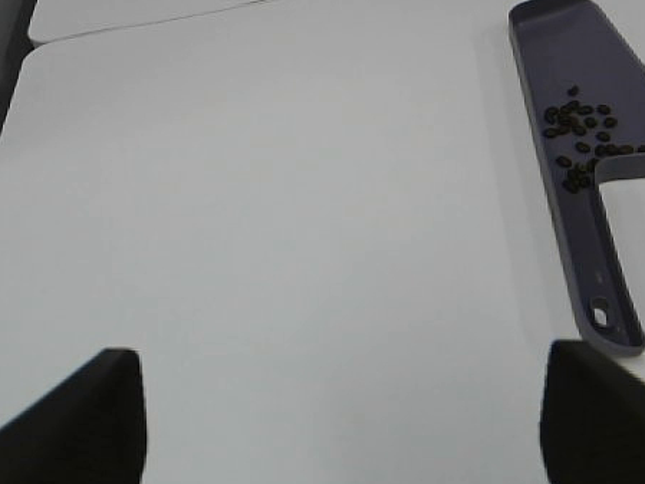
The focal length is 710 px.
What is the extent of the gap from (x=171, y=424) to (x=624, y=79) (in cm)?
40.2

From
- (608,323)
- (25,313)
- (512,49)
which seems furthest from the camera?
(512,49)

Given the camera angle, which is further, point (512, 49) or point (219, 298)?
point (512, 49)

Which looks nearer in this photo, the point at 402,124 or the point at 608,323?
the point at 608,323

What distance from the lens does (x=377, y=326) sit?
42.8cm

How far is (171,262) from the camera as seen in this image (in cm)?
48.7

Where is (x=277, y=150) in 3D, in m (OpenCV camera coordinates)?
(-0.034, -0.070, 0.537)

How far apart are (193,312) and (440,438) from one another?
17.5 centimetres

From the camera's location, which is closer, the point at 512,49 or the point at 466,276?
the point at 466,276

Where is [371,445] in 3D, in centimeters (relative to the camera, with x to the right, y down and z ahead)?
(2.6, 10.8, 38.3)

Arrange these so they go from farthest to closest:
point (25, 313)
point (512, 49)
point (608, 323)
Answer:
point (512, 49) → point (25, 313) → point (608, 323)

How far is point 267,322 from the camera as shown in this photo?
0.443 meters

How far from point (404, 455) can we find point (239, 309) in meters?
0.141

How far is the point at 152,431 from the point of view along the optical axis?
41.0 centimetres

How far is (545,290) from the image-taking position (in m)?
0.424

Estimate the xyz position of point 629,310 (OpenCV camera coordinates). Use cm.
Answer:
(17.1, 3.8, 39.5)

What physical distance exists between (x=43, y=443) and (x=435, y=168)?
0.435m

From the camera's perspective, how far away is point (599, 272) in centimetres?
42.7

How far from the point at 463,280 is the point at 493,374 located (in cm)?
6.5

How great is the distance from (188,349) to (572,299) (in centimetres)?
23.1

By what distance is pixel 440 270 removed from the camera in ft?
1.462

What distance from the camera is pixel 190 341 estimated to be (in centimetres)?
44.4

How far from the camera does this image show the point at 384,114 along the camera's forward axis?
1.783ft
